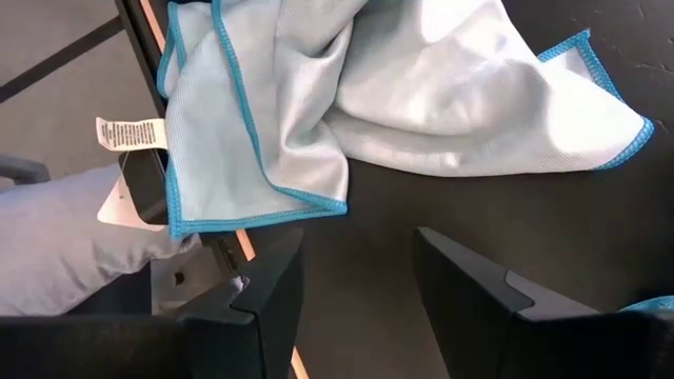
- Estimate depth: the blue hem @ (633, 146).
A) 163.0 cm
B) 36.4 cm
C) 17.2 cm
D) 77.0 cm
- C) 17.2 cm
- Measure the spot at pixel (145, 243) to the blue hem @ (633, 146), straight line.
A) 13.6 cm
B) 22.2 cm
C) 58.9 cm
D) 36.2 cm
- C) 58.9 cm
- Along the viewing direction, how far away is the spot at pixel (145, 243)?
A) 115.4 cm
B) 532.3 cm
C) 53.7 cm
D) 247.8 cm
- C) 53.7 cm
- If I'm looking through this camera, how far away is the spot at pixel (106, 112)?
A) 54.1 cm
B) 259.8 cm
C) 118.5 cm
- C) 118.5 cm
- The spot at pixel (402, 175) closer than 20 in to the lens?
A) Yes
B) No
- A) Yes
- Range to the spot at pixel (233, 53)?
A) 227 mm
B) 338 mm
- A) 227 mm
